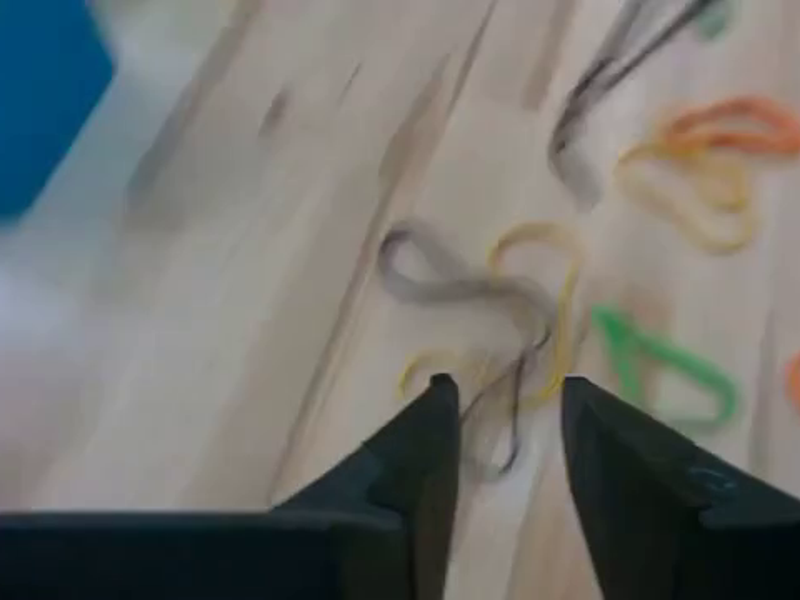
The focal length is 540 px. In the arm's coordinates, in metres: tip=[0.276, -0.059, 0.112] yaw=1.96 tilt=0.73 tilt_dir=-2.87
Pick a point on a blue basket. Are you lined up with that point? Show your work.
Blue basket: pixel (22, 67)
Where the gripper would land if lowered straight down: (458, 458)
Offset right in the picture ≈ -0.181 m
Offset up in the picture ≈ 0.146 m
Picture right, in the arm's axes = (cos(yaw), sin(yaw)) = (cos(1.96), sin(1.96)) = (-0.379, 0.925)
Picture up, in the arm's axes = (-sin(yaw), cos(yaw)) = (-0.925, -0.379)
Move = offset right · picture right + offset up · picture up = -0.181 · (-0.379, 0.925) + 0.146 · (-0.925, -0.379) = (-0.066, -0.223) m
New position = tip + move = (0.276, -0.059) + (-0.066, -0.223) = (0.210, -0.282) m
Distance to move = √((-0.066)² + (-0.223)²) = 0.233 m
Lined up (within 0.02 m)? 0.233 ≥ 0.02, so no
